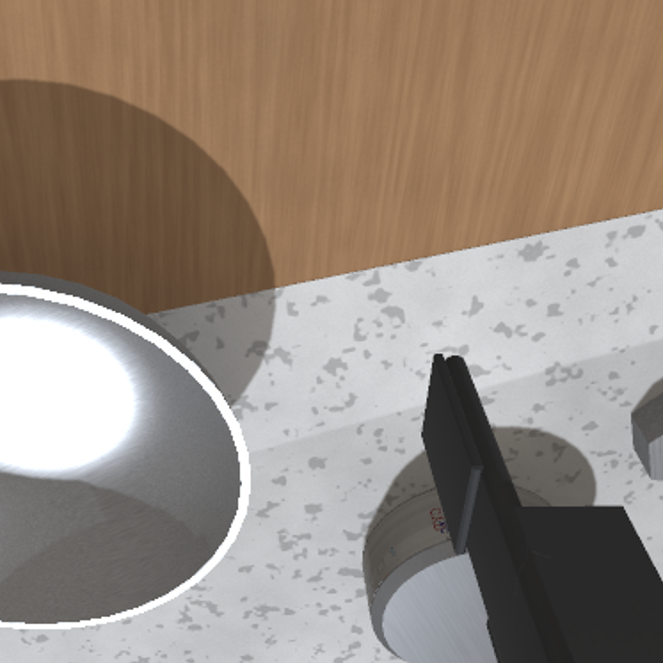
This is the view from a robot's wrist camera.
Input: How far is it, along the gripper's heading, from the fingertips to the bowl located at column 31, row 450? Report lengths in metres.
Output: About 0.128 metres along the axis.
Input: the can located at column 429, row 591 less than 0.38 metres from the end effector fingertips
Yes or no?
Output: Yes.
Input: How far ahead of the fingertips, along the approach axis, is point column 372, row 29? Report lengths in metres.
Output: Point column 372, row 29: 0.129 metres.
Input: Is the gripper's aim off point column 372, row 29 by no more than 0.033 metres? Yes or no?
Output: No.
